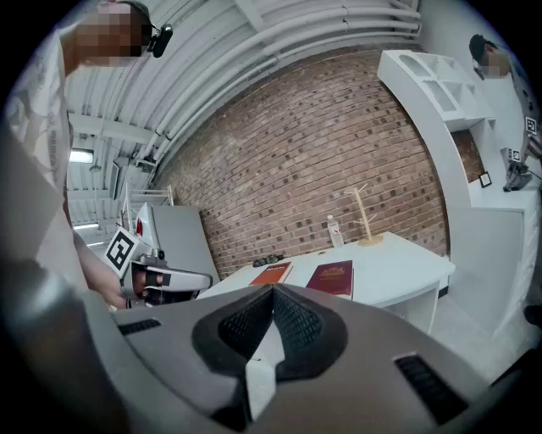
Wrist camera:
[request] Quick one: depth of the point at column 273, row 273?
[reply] Roughly 67.2 cm.
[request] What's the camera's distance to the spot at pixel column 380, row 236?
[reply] That's 63.7 cm.
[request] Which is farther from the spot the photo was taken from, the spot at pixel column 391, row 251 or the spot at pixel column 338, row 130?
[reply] The spot at pixel column 338, row 130, it's more distant.
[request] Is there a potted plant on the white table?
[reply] No, there isn't one.
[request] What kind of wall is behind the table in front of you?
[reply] It is a brick wall in brownish tones.
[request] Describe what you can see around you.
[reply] You are in a room with a white ceiling, exposed pipes and a brick wall. A white table holds two book-like items with dark red and orange-red covers, a clear bottle and a wooden stand with pegs. A person stands close by on the left holding a device with a black-and-white marker, and another person is at the far right.
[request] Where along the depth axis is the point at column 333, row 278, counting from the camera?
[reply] About 39.8 cm.
